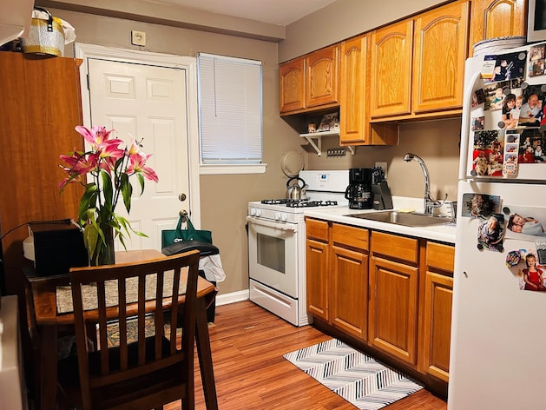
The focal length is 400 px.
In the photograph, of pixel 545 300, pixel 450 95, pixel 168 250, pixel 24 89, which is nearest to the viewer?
pixel 545 300

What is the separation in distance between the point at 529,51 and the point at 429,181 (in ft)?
4.38

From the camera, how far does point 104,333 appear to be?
1255 millimetres

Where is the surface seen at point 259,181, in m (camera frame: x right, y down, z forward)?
(-0.14, -0.22, 3.86)

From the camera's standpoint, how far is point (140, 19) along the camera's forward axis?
3.14 m

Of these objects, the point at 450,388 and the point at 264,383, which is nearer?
the point at 450,388

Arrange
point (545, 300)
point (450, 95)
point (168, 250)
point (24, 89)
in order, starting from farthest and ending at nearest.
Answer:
1. point (168, 250)
2. point (450, 95)
3. point (24, 89)
4. point (545, 300)

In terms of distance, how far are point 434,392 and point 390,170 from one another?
1.60 metres

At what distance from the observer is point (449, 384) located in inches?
77.3

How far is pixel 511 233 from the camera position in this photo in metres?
1.62

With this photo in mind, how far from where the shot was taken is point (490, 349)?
1.76m

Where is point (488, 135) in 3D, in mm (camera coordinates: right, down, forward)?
(912, -296, 1686)

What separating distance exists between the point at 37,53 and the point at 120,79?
4.02ft

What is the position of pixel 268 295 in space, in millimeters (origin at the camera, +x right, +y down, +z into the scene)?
(-39, 806, 3527)

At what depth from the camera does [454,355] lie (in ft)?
6.29

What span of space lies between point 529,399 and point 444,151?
1.59 meters

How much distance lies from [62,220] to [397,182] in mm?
2319

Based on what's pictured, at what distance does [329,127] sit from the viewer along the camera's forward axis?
3.56m

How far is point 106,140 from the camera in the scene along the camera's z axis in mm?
1484

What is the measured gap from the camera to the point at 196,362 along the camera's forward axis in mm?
2640

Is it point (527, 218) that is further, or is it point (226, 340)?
point (226, 340)

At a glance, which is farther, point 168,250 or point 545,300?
point 168,250

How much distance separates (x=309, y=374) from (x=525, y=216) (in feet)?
5.17
